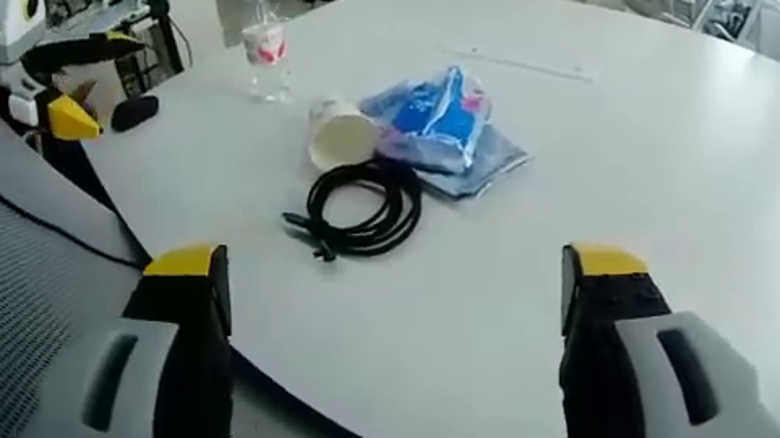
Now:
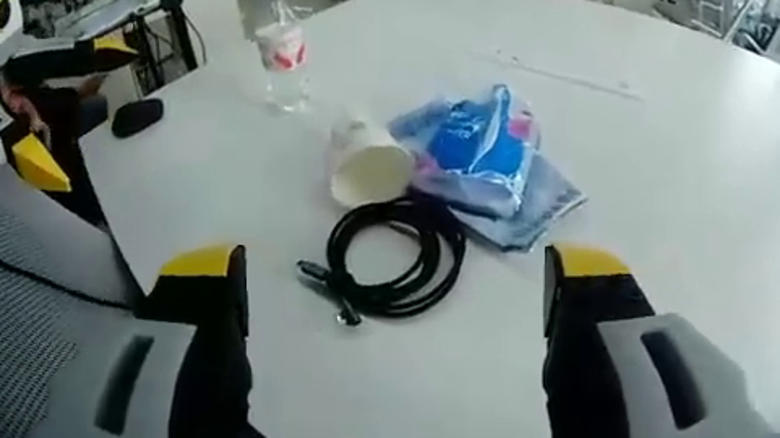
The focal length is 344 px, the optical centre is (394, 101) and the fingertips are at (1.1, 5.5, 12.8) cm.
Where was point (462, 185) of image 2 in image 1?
[419, 148]
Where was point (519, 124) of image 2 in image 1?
[472, 100]
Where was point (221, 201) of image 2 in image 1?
[212, 179]
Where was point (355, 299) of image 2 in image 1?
[331, 240]
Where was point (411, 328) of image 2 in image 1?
[378, 265]
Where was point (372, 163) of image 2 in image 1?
[343, 131]
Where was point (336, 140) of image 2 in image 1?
[312, 117]
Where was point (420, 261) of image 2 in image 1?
[385, 209]
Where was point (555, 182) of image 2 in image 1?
[503, 147]
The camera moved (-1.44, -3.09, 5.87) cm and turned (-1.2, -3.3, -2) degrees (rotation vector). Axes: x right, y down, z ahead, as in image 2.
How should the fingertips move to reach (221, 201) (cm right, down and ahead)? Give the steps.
Same point in image 1: (212, 179)
Lens distortion: too large to triangulate
Depth by eye: about 30.9 cm
Right of the camera: about -17.8 cm
Down from the camera: about 10.3 cm
From the fingertips = (right, down, depth) - fingertips = (-17.8, 10.3, 30.9) - (1.1, 5.5, 12.8) = (-18.9, 4.8, 18.1) cm
Between the fingers? no
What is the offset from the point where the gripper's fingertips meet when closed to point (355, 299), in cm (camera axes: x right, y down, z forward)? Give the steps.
Same point in image 1: (331, 240)
Lens distortion: too large to triangulate
Depth by eye: about 21.3 cm
Right of the camera: about -2.7 cm
Down from the camera: about 14.0 cm
From the fingertips = (right, down, depth) - fingertips = (-2.7, 14.0, 21.3) - (1.1, 5.5, 12.8) = (-3.8, 8.5, 8.5) cm
Between the fingers? no
